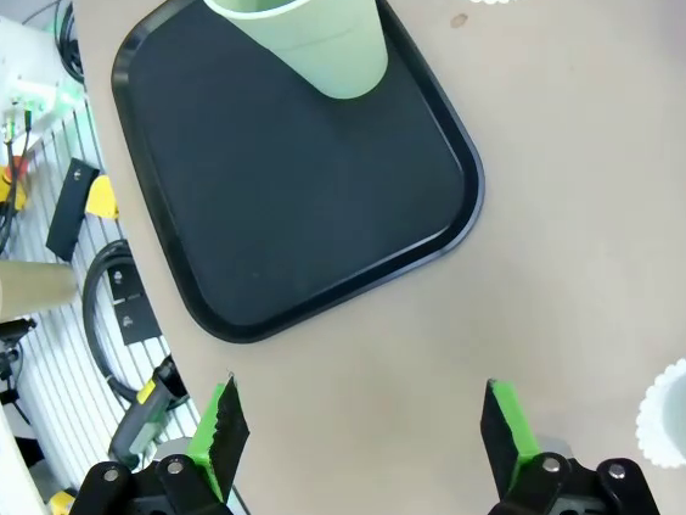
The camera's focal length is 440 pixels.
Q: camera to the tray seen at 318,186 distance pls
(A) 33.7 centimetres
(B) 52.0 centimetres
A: A
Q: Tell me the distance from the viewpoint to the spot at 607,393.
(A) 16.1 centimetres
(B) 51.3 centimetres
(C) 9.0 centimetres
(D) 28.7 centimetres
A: D
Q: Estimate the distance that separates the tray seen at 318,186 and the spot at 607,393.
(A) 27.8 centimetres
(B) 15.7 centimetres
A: A
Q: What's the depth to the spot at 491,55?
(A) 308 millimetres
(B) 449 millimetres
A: A
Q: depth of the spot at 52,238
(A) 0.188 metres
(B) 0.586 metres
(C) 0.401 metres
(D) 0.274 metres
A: B
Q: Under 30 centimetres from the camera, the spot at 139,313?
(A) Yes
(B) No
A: B
